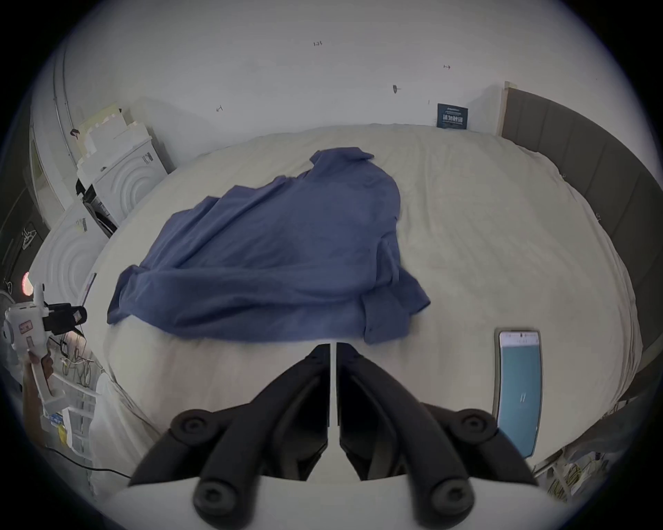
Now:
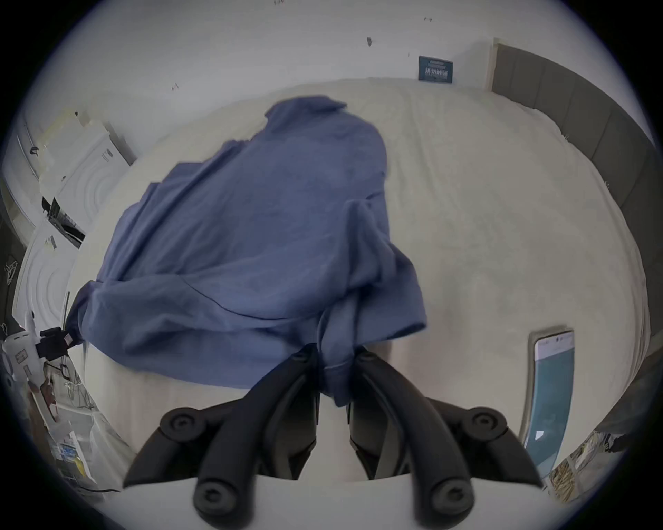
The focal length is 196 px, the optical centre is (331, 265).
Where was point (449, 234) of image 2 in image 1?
[438, 260]
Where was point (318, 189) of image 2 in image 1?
[353, 225]
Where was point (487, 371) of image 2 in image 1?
[460, 347]
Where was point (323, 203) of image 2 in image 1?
[356, 235]
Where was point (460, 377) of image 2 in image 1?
[441, 348]
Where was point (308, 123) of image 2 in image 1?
[344, 171]
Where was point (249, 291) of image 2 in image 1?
[305, 286]
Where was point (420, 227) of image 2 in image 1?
[418, 255]
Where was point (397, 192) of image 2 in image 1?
[406, 231]
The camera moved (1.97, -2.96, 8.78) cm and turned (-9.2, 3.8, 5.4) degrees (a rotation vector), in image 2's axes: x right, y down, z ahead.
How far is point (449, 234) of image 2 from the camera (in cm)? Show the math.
Same point in image 1: (438, 260)
Lens distortion: too large to triangulate
Depth ~ 14.7 cm
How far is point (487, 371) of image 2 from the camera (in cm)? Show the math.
Same point in image 1: (460, 347)
Lens distortion: too large to triangulate
Depth ~ 9.7 cm
